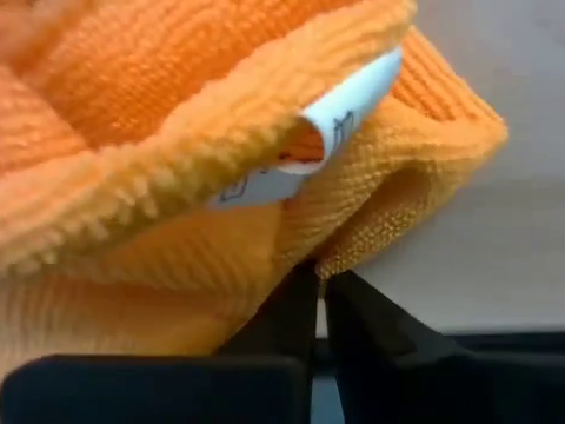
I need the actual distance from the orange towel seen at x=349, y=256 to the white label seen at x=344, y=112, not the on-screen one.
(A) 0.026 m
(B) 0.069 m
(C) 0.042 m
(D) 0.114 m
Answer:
C
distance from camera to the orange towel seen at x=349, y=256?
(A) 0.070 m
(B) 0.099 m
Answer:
B
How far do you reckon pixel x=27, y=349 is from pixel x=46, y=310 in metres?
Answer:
0.012 m
